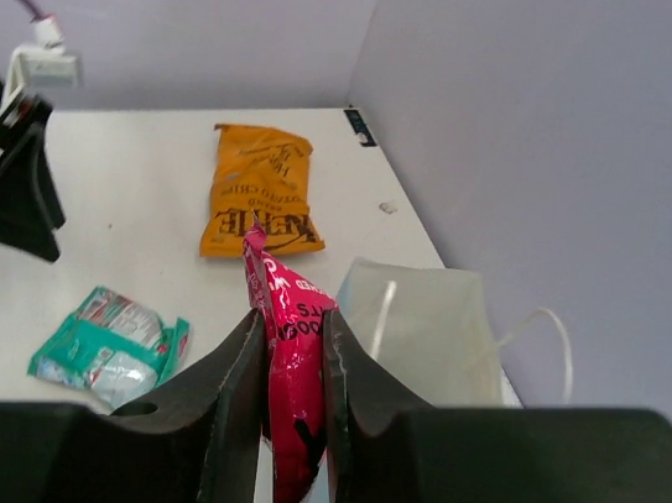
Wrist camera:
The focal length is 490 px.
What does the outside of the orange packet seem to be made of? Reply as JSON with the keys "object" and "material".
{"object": "orange packet", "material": "plastic film"}
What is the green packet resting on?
The green packet is resting on the white table.
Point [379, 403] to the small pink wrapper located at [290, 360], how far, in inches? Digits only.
1.7
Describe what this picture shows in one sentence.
A black gripper holds a pink packet above a white table, where an orange packet, a green packet and an open white bag with handles can be seen.
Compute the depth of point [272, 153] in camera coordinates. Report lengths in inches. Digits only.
30.5
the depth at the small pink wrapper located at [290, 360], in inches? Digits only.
4.7
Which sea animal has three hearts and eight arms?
An octopus
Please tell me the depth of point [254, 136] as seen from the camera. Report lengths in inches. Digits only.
31.2
